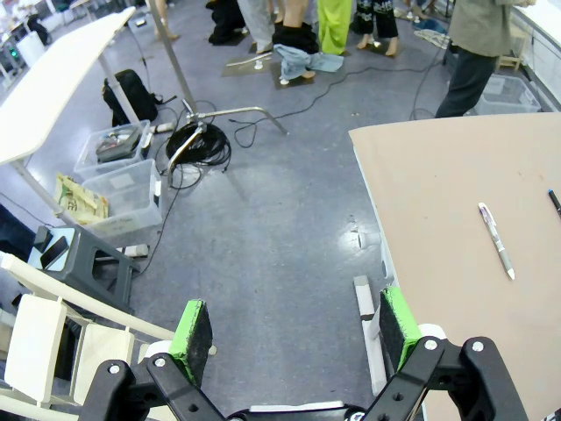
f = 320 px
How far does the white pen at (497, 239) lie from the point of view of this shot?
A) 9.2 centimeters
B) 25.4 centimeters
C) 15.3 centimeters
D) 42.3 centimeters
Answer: D
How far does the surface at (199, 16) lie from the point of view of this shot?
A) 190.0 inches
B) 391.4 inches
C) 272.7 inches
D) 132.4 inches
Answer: D
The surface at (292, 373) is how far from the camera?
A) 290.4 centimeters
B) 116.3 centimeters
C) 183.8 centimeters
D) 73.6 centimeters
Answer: B
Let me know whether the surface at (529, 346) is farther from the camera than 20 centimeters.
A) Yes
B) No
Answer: A
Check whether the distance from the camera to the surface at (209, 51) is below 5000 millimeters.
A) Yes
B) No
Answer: A
